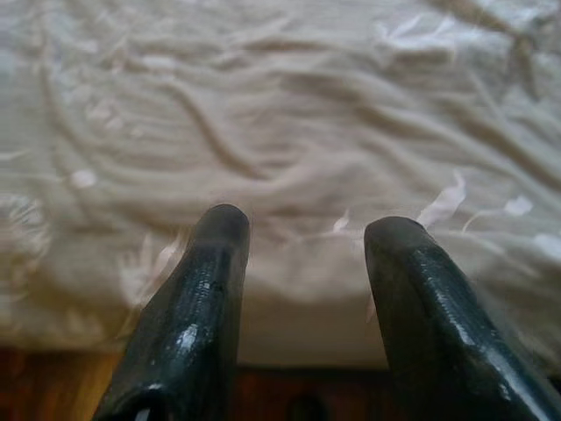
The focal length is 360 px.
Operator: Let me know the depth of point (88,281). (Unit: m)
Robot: About 0.282 meters from the camera.
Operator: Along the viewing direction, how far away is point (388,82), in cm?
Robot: It's about 33.4 centimeters away.
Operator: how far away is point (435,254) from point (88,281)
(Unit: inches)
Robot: That's roughly 11.2 inches.
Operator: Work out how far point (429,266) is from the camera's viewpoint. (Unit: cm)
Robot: About 6.8 centimeters.
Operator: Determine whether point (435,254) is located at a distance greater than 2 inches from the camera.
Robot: yes
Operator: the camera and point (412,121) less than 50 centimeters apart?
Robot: yes
